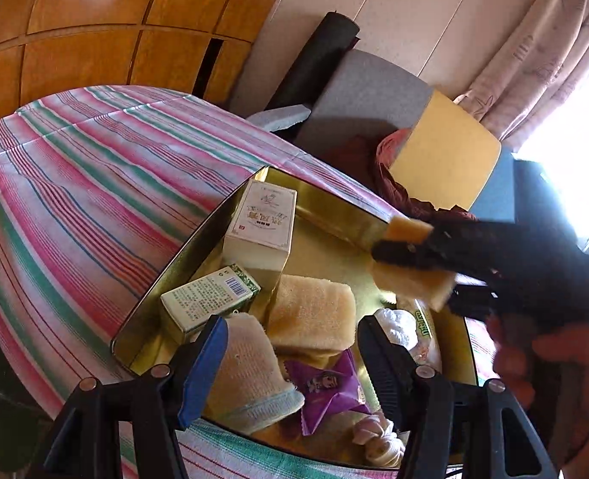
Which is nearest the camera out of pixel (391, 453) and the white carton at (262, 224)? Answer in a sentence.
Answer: Of pixel (391, 453) and the white carton at (262, 224), the camera is closer to pixel (391, 453).
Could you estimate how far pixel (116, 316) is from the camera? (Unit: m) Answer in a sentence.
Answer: The range from the camera to pixel (116, 316) is 0.153 m.
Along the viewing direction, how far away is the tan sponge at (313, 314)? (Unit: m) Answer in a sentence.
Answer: The camera sees the tan sponge at (313, 314) at a depth of 0.186 m.
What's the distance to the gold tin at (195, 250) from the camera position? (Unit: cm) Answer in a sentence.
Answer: The distance from the camera to the gold tin at (195, 250) is 18.9 cm.
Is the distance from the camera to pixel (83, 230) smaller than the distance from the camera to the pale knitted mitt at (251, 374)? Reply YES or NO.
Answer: NO.
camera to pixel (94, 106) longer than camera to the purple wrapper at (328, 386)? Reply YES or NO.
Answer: YES.
